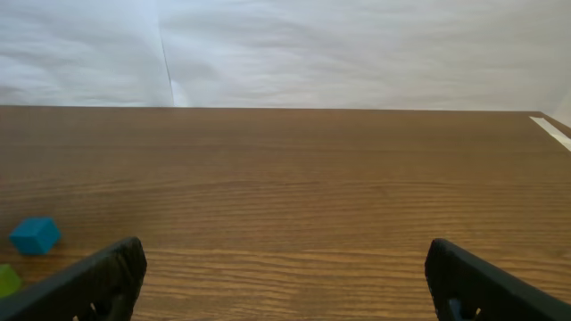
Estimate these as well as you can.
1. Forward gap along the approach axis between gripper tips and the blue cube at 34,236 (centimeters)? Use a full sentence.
Along where the gripper points, the separation between its tips and the blue cube at 34,236 is 14.5 cm.
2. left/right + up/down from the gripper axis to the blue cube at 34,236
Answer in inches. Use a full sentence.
The sideways and vertical offset from the gripper's axis to the blue cube at 34,236 is 10.1 in to the left and 5.1 in down.
